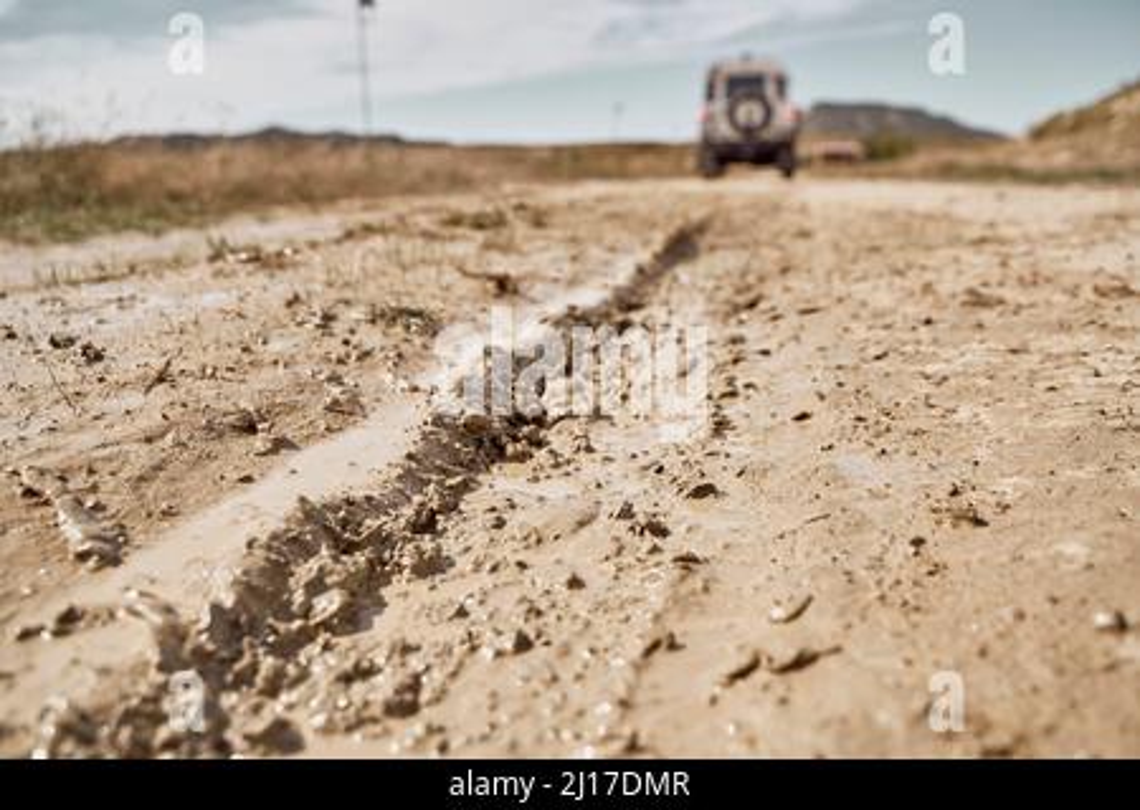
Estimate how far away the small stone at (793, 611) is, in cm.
240.6
